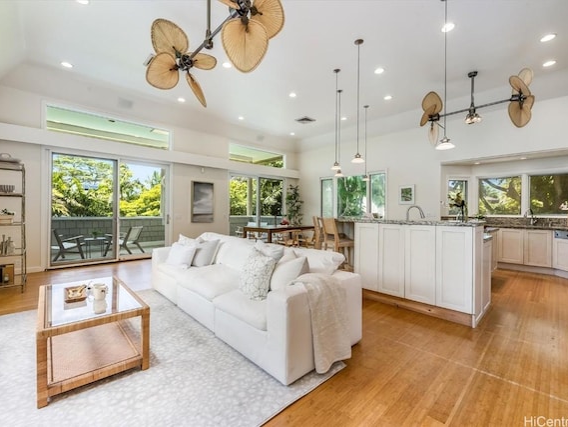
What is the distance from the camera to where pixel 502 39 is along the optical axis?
374 cm

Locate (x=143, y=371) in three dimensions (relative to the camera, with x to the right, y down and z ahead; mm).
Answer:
(-1112, 1248, 2131)

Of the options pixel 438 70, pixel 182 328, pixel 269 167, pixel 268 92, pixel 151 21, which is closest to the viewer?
pixel 182 328

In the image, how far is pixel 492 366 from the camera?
224cm

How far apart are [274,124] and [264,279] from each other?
635cm

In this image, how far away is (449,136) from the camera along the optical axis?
6264mm

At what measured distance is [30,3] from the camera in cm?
337

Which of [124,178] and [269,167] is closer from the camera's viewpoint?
[124,178]

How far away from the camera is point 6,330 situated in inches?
110

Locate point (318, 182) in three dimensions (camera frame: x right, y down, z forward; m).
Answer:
(1.24, -1.09, 9.42)

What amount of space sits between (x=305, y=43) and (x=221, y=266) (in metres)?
3.45

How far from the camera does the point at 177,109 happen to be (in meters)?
6.82

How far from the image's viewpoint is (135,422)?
5.35 ft

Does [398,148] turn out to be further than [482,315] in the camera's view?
Yes

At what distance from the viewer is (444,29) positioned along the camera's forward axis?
3.53 m

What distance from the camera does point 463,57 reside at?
4.20 m

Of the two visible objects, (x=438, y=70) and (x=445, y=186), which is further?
(x=445, y=186)

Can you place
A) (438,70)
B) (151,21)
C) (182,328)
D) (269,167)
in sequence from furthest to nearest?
(269,167) → (438,70) → (151,21) → (182,328)

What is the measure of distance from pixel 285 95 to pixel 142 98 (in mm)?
3360

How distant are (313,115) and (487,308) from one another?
556 cm

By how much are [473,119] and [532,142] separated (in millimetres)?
2693

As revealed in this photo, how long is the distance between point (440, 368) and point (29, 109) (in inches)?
301

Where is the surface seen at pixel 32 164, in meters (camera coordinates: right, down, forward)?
(-4.93, -0.96, 5.31)
